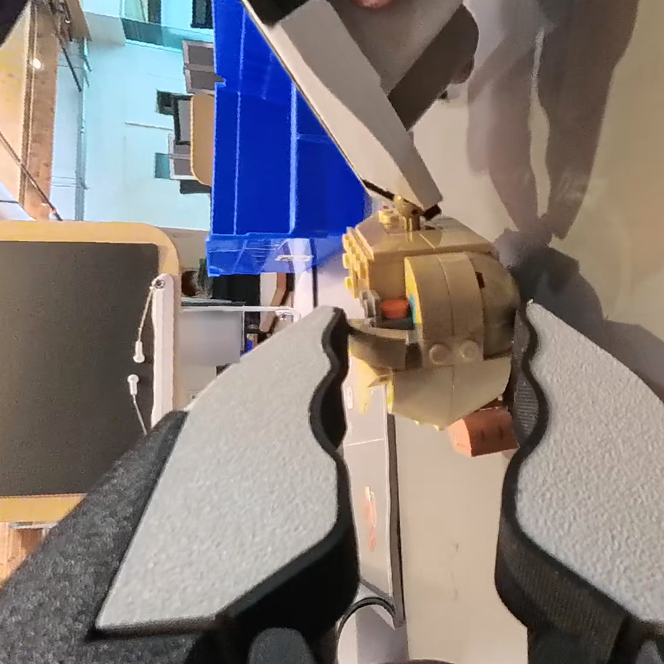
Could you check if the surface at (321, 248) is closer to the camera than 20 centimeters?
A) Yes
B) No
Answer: B)
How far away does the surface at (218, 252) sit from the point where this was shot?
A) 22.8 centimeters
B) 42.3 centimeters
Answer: B)
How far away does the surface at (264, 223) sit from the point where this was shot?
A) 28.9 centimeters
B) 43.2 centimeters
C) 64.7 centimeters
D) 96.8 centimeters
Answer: C)
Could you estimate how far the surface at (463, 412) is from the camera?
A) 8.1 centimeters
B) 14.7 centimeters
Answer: B)
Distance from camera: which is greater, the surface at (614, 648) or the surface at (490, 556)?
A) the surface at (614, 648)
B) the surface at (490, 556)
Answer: B)
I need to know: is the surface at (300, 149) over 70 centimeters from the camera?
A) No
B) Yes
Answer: A)
